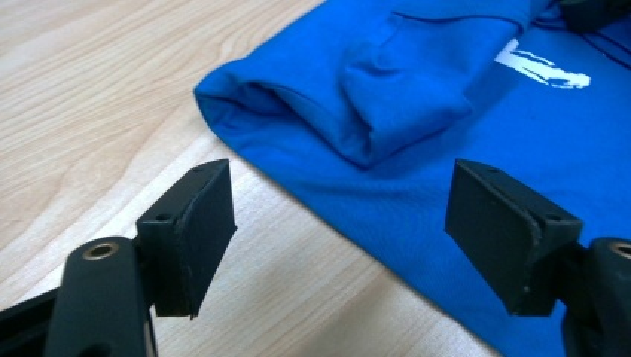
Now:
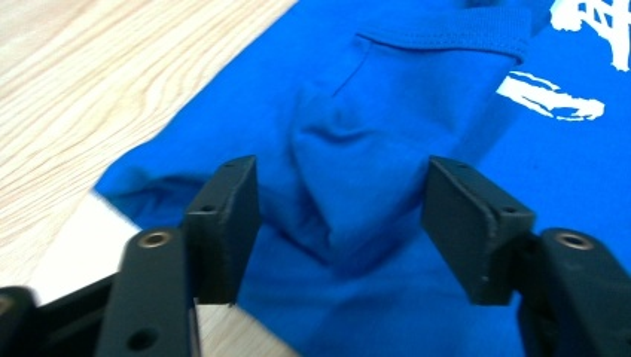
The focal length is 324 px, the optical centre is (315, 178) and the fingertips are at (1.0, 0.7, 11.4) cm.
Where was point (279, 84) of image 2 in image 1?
[331, 39]
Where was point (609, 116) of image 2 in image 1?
[595, 87]
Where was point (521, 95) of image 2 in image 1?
[523, 67]
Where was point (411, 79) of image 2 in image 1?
[435, 41]
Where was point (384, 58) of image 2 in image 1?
[414, 27]
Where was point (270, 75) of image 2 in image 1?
[324, 32]
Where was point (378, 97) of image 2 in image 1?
[408, 53]
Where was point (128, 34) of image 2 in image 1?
[208, 4]
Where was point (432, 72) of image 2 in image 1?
[452, 34]
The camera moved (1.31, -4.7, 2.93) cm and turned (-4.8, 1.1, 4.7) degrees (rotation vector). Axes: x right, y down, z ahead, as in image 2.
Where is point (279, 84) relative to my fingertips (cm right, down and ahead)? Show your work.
Match in image 1: (331, 39)
Lens distortion: small
With the camera's turn undone = (331, 39) rotated by (4.8, -1.1, -4.7) degrees = (312, 5)
Parallax in y = 5 - 84 = -79 px
Pixels from centre = 5 - 178 = -173 px
Depth = (focal length * move down - pixels from centre * move ahead) / parallax = (324 * (-4.7) - (-173) * 2.93) / (-79) = (-1522.8 - (-506.89)) / (-79) = -1015.91 / (-79) = 12.9 cm
Right of the camera = (x - centre x) * depth / focal length = (279 - 315) * 12.9 / 324 = -1.4 cm
Down from the camera = (y - centre y) * depth / focal length = (84 - 178) * 12.9 / 324 = -3.7 cm
Offset = (right, down, depth) - fingertips = (-1.4, -3.7, 12.9) - (1.0, 0.7, 11.4) = (-2.4, -4.4, 1.5) cm
Between the fingers? no
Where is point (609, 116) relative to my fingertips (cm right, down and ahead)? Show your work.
Match in image 1: (595, 87)
Lens distortion: small
With the camera's turn undone = (595, 87) rotated by (4.8, -1.1, -4.7) degrees = (583, 36)
Parallax in y = 36 - 116 = -80 px
Pixels from centre = 36 - 178 = -142 px
Depth = (focal length * move down - pixels from centre * move ahead) / parallax = (324 * (-4.7) - (-142) * 2.93) / (-80) = (-1522.8 - (-416.06)) / (-80) = -1106.74 / (-80) = 13.8 cm
Right of the camera = (x - centre x) * depth / focal length = (609 - 315) * 13.8 / 324 = 12.5 cm
Down from the camera = (y - centre y) * depth / focal length = (116 - 178) * 13.8 / 324 = -2.6 cm
Offset = (right, down, depth) - fingertips = (12.5, -2.6, 13.8) - (1.0, 0.7, 11.4) = (11.5, -3.3, 2.4) cm
Between the fingers? no
